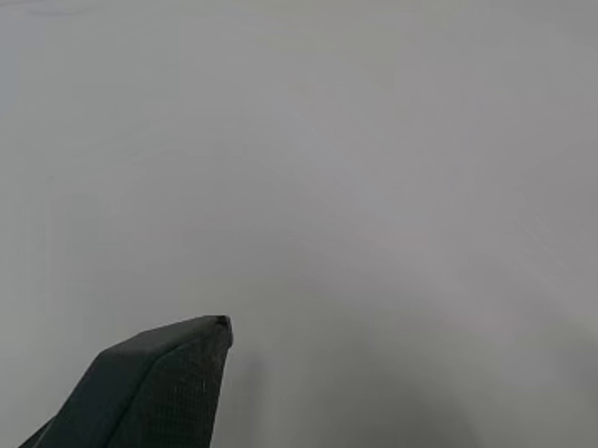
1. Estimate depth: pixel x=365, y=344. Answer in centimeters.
13.7cm
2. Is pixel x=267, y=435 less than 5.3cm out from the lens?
No
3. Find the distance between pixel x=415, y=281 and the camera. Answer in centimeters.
14.9cm
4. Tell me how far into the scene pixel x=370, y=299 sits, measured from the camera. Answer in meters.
0.146m
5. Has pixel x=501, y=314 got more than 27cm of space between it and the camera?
No
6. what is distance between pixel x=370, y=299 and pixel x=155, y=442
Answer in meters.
0.079m
